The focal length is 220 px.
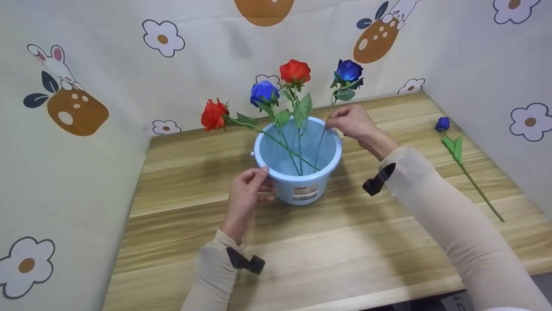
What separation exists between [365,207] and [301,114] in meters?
0.282

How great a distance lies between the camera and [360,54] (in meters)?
0.634

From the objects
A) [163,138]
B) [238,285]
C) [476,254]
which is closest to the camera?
[476,254]

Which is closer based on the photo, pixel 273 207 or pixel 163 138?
pixel 273 207

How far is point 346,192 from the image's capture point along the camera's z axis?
0.595m

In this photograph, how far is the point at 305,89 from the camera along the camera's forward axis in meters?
0.698

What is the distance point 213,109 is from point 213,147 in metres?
0.265

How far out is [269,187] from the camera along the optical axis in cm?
48.9

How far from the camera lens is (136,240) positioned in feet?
1.824

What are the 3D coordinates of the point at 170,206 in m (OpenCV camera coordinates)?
(-0.299, 0.143, 0.614)

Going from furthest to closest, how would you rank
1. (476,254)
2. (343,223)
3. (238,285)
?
(343,223), (238,285), (476,254)

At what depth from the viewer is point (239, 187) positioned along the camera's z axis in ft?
1.431

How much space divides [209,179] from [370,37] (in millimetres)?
594

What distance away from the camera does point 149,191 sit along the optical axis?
0.653m

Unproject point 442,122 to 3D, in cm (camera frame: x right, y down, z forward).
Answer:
(49.4, -9.5, 68.3)

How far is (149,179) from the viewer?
67.5 cm

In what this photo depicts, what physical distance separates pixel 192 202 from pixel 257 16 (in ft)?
1.609

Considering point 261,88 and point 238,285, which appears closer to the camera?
point 238,285

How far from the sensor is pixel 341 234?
1.736ft

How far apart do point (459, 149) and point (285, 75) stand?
527 mm

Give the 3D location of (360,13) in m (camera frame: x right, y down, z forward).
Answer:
(0.194, -0.334, 0.538)

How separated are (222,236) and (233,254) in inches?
1.46
